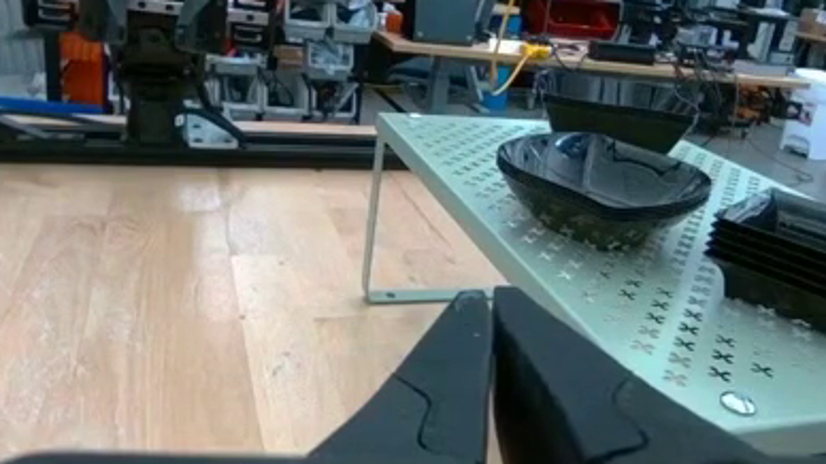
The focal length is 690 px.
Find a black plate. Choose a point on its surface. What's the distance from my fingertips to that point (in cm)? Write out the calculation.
Where the fingertips would meet: pixel (483, 314), depth ≈ 10.9 cm
Black plate: pixel (605, 190), depth ≈ 28.0 cm
Ahead = object depth − fingertip depth = 28.0 − 10.9 = 17.1 cm
Right of the fingertips ≈ 6.7 cm
Down from the fingertips ≈ -2.2 cm
Total distance = √(ahead² + right² + down²) = √(17.1² + 6.7² + (-2.2)²) = 18.5 cm
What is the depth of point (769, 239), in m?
0.246
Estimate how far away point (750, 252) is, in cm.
25.0
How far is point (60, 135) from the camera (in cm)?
71.5
